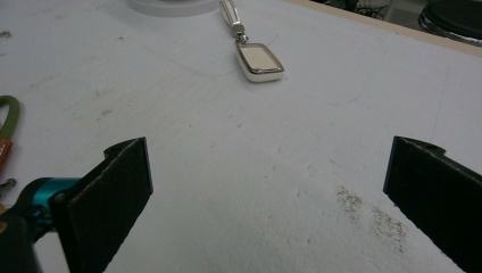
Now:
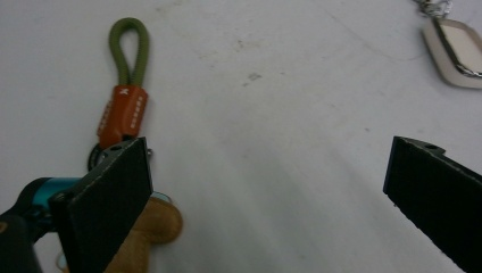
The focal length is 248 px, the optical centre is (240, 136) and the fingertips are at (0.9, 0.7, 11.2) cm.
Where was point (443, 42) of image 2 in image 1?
[242, 58]
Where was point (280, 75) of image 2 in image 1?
[126, 107]
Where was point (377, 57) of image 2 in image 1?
[202, 78]
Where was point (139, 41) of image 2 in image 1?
[9, 109]
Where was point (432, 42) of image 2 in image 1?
[239, 59]
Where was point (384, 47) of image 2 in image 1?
[208, 70]
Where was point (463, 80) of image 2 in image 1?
[257, 77]
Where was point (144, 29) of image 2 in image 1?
[16, 100]
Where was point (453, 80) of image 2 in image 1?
[253, 79]
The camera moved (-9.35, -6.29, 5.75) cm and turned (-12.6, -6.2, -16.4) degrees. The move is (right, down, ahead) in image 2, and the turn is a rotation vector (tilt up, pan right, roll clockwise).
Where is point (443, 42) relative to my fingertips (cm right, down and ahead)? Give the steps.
In image 1: (242, 58)
Lens distortion: small
Corrected for the turn = (242, 58) rotated by (12.6, 6.2, 16.4) degrees = (303, 0)
Parallax in x = 303 - 443 = -140 px
Pixels from centre = 303 - 240 = 63 px
Depth = (focal length * move right - pixels from centre * move ahead) / parallax = (248 * (-9.35) - 63 * 5.75) / (-140) = (-2318.8 - 362.25) / (-140) = -2681.05 / (-140) = 19.2 cm
Right of the camera ~ 15.9 cm
Down from the camera ~ -7.3 cm
From the fingertips = (right, down, depth) - fingertips = (15.9, -7.3, 19.2) - (0.9, 0.7, 11.2) = (15.0, -8.0, 8.0) cm
Would the fingertips close on that exact spot? no
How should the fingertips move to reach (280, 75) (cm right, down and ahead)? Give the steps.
In image 1: (126, 107)
Lens distortion: small
Corrected for the turn = (126, 107) rotated by (12.6, 6.2, 16.4) degrees = (171, 24)
Parallax in x = 171 - 280 = -109 px
Pixels from centre = 171 - 240 = -69 px
Depth = (focal length * move right - pixels from centre * move ahead) / parallax = (248 * (-9.35) - (-69) * 5.75) / (-109) = (-2318.8 - (-396.75)) / (-109) = -1922.05 / (-109) = 17.6 cm
Right of the camera = (x - centre x) * depth / focal length = (280 - 240) * 17.6 / 248 = 2.8 cm
Down from the camera = (y - centre y) * depth / focal length = (75 - 136) * 17.6 / 248 = -4.3 cm
From the fingertips = (right, down, depth) - fingertips = (2.8, -4.3, 17.6) - (0.9, 0.7, 11.2) = (1.9, -5.0, 6.4) cm
Would the fingertips close on that exact spot? no
